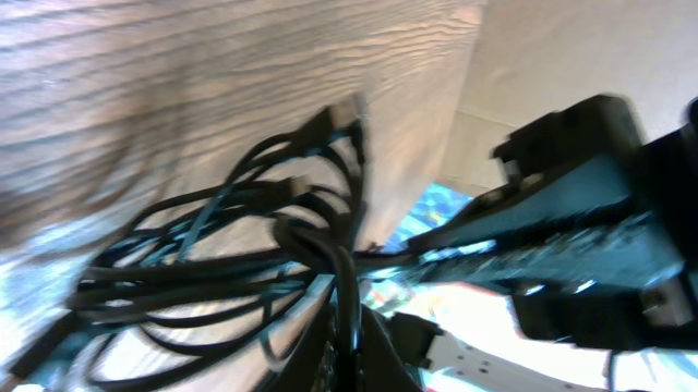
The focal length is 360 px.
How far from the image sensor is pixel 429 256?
120 millimetres

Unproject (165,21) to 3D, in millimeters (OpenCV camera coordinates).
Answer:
(-86, -82, 164)

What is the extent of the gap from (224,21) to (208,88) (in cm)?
3.7

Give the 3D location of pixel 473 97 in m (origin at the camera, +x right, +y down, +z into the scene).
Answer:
(0.291, -0.234, 0.830)

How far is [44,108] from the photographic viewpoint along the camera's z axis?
0.136 meters

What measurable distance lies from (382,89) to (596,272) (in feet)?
1.100

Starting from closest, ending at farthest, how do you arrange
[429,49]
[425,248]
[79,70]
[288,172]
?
[425,248], [79,70], [288,172], [429,49]

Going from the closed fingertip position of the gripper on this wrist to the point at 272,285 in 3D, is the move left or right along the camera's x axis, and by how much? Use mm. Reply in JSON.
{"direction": "left", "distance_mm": 26}

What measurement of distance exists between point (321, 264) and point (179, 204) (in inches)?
5.37

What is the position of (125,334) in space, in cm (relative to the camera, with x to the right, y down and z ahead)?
(-13.6, 8.4, 21.3)

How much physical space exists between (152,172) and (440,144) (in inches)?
28.74

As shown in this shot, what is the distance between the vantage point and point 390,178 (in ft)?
1.905

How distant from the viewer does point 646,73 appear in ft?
2.184

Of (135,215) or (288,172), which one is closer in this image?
(135,215)

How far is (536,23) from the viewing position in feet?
2.303

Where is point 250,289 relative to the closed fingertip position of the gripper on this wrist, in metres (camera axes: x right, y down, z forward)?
(-0.033, -0.002, 0.025)

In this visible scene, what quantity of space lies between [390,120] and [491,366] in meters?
0.332

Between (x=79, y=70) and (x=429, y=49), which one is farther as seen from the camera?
(x=429, y=49)

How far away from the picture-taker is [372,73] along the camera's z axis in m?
0.377

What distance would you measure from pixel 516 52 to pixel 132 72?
2.555ft

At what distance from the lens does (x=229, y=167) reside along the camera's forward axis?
238 millimetres

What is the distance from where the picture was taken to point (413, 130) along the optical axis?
0.595 m

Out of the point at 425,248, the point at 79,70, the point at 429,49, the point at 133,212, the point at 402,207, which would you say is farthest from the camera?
the point at 402,207

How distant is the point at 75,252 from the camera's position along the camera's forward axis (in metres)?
0.167

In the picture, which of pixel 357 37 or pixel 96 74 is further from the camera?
pixel 357 37

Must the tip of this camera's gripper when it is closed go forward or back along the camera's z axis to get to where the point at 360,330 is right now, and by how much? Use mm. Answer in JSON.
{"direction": "back", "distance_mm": 20}

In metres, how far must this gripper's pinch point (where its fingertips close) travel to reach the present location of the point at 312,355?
0.032
